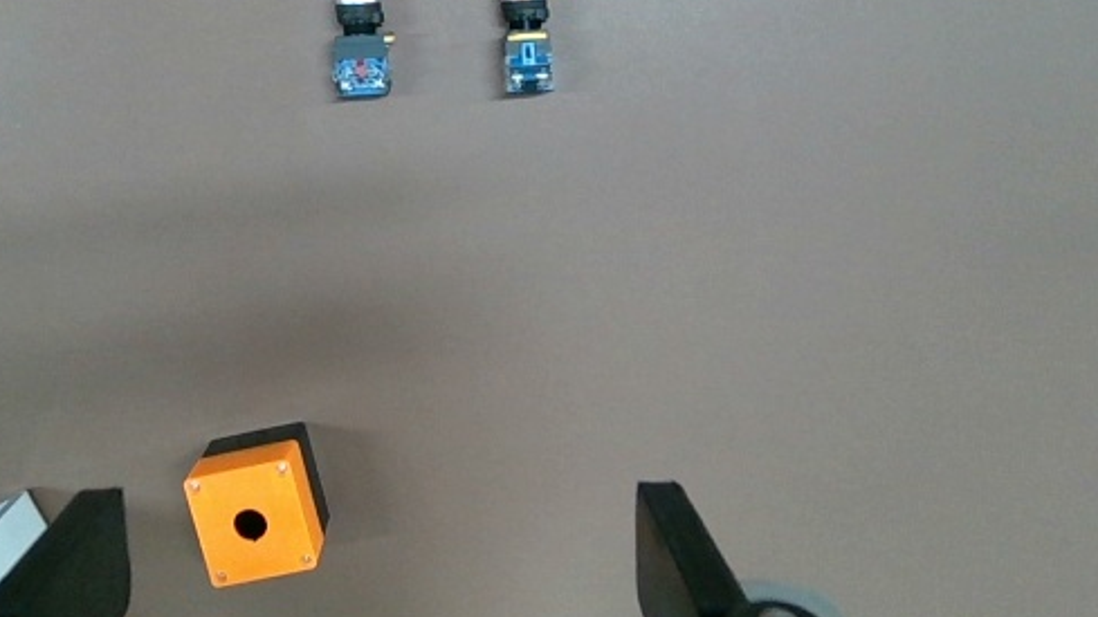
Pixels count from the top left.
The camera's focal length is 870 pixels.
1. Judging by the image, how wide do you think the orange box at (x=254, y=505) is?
I'd estimate 8.4 cm.
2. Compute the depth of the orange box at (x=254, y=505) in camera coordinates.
Depth: 56.8 cm.
